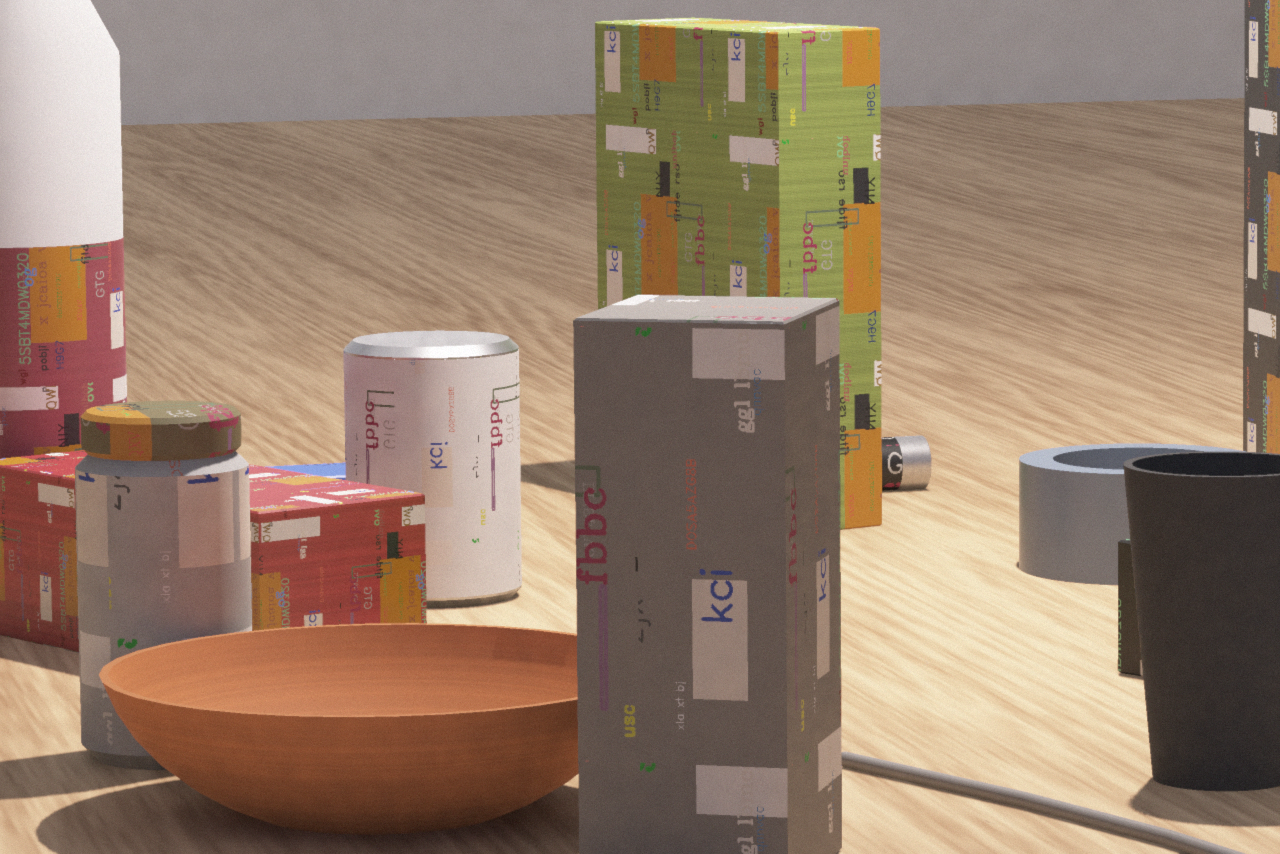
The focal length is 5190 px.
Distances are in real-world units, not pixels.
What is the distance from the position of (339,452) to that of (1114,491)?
23.53 inches

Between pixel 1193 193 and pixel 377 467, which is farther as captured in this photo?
pixel 1193 193

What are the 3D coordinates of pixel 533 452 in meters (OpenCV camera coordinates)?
(-0.055, 0.013, 2.681)

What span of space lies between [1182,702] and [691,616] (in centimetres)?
23.8

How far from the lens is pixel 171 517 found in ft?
5.907

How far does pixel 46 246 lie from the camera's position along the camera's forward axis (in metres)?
2.134

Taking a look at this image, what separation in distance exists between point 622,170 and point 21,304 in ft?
1.357

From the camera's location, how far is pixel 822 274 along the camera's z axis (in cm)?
236.9

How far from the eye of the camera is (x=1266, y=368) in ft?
7.986

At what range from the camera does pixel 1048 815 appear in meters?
1.721

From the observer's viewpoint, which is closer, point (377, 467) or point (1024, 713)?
point (1024, 713)

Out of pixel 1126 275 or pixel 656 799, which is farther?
pixel 1126 275

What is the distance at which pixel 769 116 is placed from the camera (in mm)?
2353

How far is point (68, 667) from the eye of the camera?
203.3cm

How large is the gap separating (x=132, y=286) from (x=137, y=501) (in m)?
1.824

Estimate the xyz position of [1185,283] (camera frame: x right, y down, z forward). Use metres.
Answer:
(0.374, -0.098, 3.557)

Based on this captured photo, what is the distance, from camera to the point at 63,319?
214.0cm
